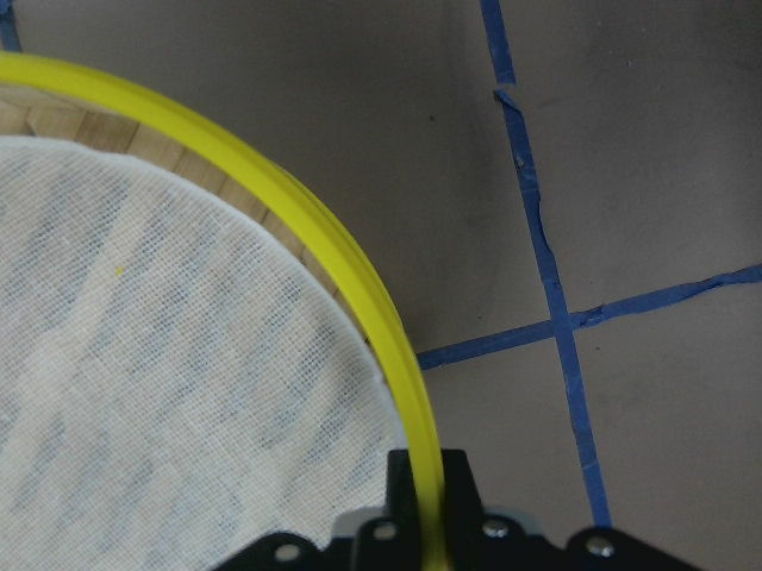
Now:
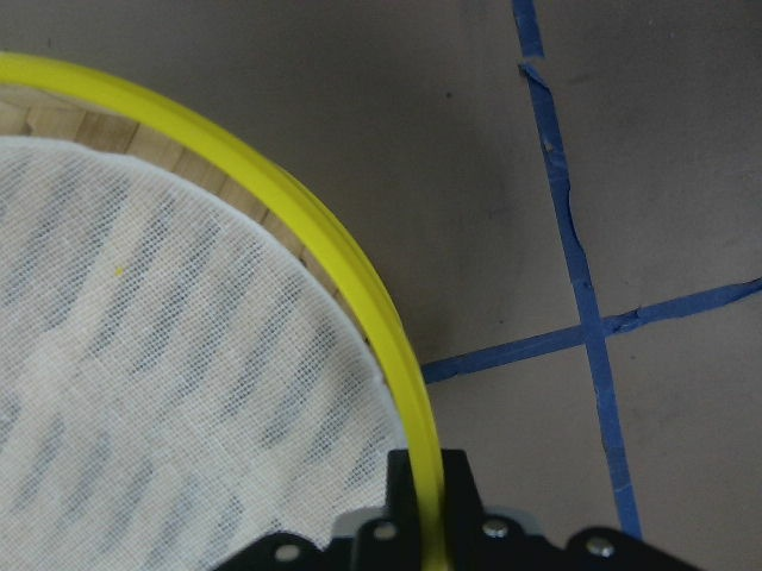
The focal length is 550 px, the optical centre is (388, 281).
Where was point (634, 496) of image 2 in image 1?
[600, 473]
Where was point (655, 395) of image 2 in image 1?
[618, 382]
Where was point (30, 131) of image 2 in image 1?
moved
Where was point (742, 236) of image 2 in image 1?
[694, 240]
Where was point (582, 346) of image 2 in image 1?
[553, 339]
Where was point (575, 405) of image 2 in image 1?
[547, 391]
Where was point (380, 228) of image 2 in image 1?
[372, 235]
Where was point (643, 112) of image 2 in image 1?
[604, 131]
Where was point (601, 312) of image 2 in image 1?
[569, 308]
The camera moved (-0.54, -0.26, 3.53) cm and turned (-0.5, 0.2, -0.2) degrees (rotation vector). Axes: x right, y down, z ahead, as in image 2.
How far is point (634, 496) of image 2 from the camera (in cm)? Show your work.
In image 1: (600, 473)
Lens distortion: small
With the camera's turn undone = (600, 473) rotated by (0.5, -0.2, 0.2) degrees = (597, 468)
Parallax in x = 597 - 634 = -37 px
Pixels from centre = 597 - 388 = 209 px
Depth = (focal length * move right - pixels from centre * move ahead) / parallax = (550 * (-0.54) - 209 * 3.53) / (-37) = (-297 - 737.77) / (-37) = -1034.77 / (-37) = 28.0 cm
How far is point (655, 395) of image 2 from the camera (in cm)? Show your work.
In image 1: (618, 382)
Lens distortion: small
With the camera's turn undone = (618, 382) rotated by (0.5, -0.2, 0.2) degrees = (615, 378)
Parallax in x = 615 - 655 = -40 px
Pixels from centre = 615 - 388 = 227 px
Depth = (focal length * move right - pixels from centre * move ahead) / parallax = (550 * (-0.54) - 227 * 3.53) / (-40) = (-297 - 801.31) / (-40) = -1098.31 / (-40) = 27.5 cm
